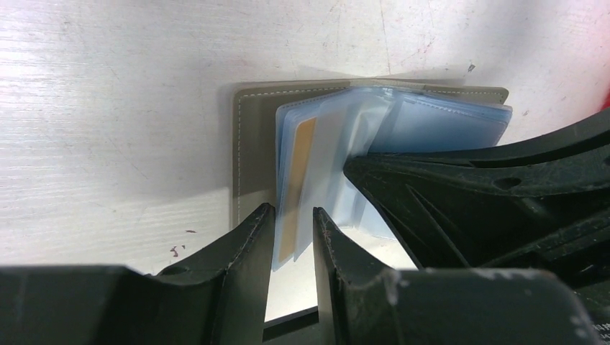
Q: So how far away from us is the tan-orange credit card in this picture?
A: Estimated at 0.149 m.
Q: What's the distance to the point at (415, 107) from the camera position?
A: About 0.160 m from the camera.
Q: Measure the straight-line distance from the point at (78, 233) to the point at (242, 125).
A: Best guess: 0.089 m.
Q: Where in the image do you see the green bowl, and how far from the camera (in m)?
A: The camera can't see the green bowl from here.
